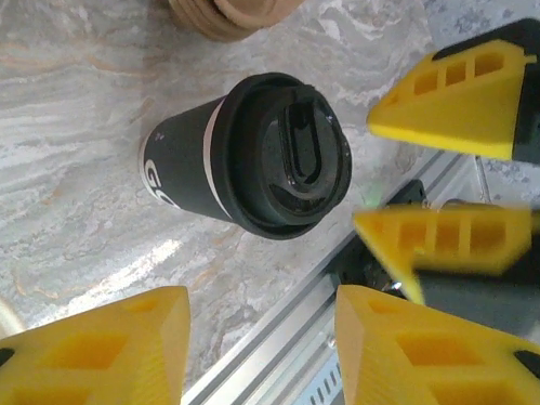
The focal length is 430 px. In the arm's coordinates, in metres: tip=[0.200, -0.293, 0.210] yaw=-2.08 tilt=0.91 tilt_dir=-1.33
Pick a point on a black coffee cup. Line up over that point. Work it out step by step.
Black coffee cup: pixel (257, 158)
Spot straight below the gripper: (23, 244)
Error right in the image ≈ 0.064 m
Error up in the image ≈ 0.043 m
Image right, in the arm's axes = (cos(yaw), sin(yaw)) = (cos(-2.08), sin(-2.08)) = (-0.487, -0.873)
Image up, in the arm's axes = (-sin(yaw), cos(yaw)) = (0.873, -0.487)
Move = error right × image right + error up × image up = 0.064 × (-0.487, -0.873) + 0.043 × (0.873, -0.487) = (0.006, -0.077) m
New position = tip + move = (0.200, -0.293) + (0.006, -0.077) = (0.206, -0.370) m
Distance to move = √(0.006² + (-0.077)²) = 0.077 m
Lined up already (within 0.02 m)? 0.077 ≥ 0.02, so no
